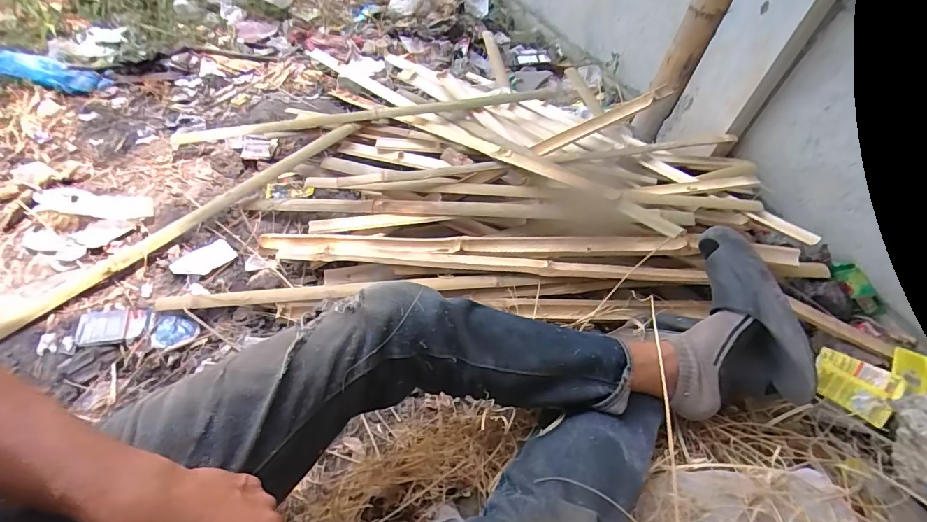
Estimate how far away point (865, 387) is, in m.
0.748
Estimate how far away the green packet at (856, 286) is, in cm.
87.1
